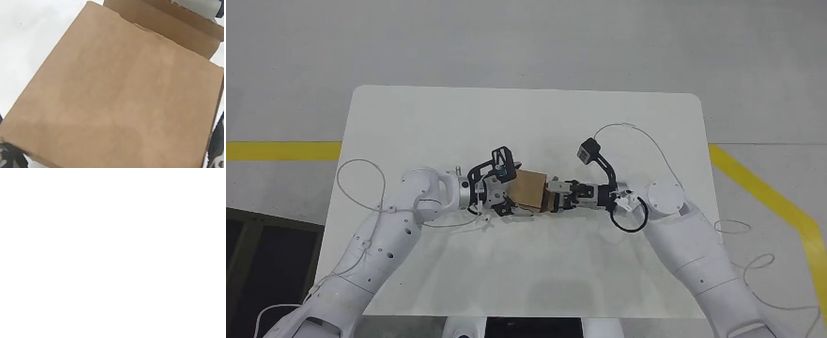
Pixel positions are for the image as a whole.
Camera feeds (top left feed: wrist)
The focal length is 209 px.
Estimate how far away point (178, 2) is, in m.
0.131
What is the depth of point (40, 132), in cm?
9.1
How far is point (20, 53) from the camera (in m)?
0.176
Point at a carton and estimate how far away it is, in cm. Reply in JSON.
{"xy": [120, 103], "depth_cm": 10.2}
